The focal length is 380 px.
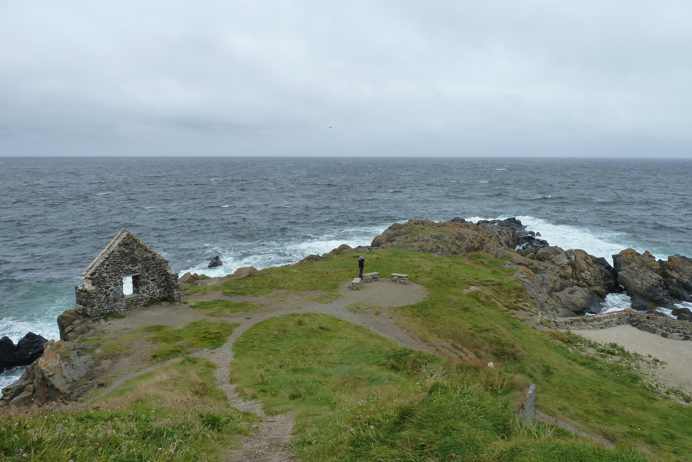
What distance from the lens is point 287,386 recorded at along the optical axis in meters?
15.2

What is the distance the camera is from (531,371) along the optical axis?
1883cm

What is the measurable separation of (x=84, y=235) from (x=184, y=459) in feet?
212

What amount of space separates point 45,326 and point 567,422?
36590 mm

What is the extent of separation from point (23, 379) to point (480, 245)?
38.1 m

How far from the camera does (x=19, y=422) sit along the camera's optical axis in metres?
6.83

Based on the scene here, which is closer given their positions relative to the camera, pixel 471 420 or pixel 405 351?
pixel 471 420

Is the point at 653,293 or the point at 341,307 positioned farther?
the point at 653,293

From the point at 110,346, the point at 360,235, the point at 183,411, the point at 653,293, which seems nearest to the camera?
the point at 183,411

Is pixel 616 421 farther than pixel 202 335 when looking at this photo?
No

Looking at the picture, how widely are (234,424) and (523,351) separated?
16.0 meters

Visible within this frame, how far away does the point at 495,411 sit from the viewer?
9.37 m

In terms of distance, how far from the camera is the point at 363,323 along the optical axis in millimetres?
22812

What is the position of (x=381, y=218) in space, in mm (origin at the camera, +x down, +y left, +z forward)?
(-2477, -6812, 72000)

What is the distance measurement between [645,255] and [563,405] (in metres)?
36.6

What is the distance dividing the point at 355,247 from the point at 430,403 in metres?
36.2

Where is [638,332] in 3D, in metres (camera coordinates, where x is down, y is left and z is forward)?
(7.07, -20.34, 26.25)

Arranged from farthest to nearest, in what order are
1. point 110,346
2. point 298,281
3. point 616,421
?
point 298,281, point 110,346, point 616,421

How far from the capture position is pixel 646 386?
19.1 meters

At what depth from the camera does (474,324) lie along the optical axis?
75.0ft

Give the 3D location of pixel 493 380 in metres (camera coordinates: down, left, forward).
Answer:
(4.97, -4.90, 12.52)

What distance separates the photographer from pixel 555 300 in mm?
31906

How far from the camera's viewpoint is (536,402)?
48.7 ft
